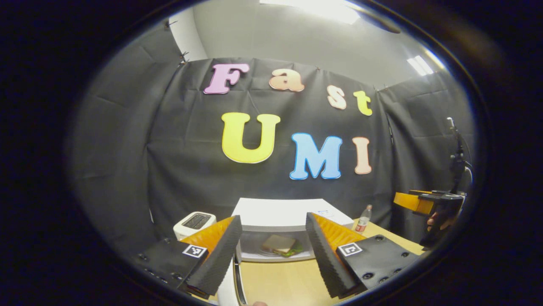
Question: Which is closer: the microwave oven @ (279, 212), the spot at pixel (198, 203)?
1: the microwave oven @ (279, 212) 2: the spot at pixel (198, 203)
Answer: 1

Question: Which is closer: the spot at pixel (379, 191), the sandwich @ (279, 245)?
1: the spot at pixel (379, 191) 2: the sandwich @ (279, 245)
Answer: 2

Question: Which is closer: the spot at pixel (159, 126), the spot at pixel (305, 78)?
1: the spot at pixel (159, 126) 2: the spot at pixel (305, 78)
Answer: 1

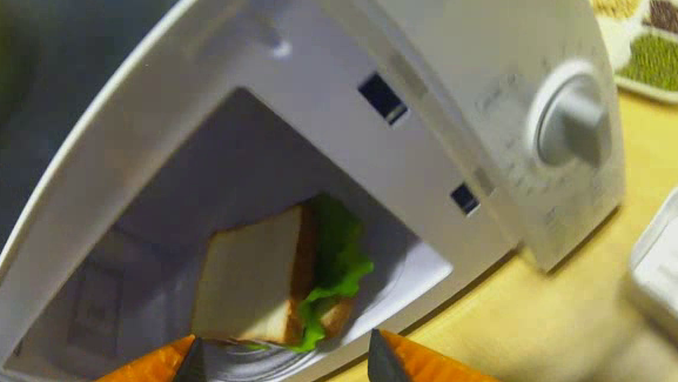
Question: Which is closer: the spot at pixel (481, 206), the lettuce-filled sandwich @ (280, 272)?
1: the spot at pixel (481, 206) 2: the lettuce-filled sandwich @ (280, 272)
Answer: 1

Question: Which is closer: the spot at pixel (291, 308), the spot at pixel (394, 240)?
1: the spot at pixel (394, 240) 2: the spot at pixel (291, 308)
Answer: 2

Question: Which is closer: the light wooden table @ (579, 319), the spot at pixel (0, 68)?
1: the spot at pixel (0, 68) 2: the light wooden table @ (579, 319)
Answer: 2

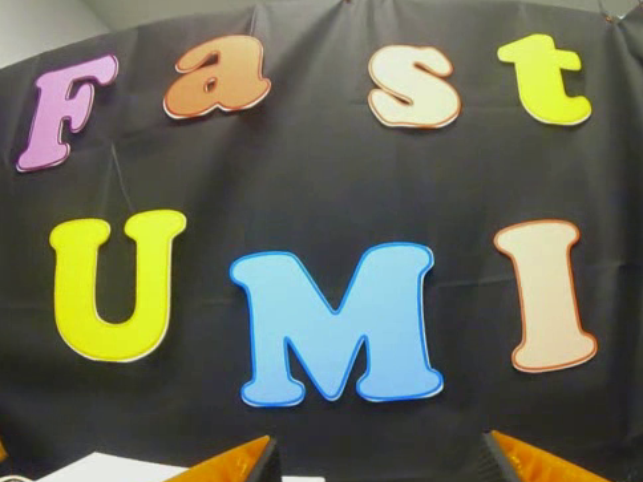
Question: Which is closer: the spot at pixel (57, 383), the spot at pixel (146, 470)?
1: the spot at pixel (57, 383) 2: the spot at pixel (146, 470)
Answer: 2

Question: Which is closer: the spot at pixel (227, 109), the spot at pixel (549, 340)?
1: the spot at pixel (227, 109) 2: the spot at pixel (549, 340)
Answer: 2

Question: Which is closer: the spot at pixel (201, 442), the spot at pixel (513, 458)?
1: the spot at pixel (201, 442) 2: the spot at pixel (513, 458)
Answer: 2

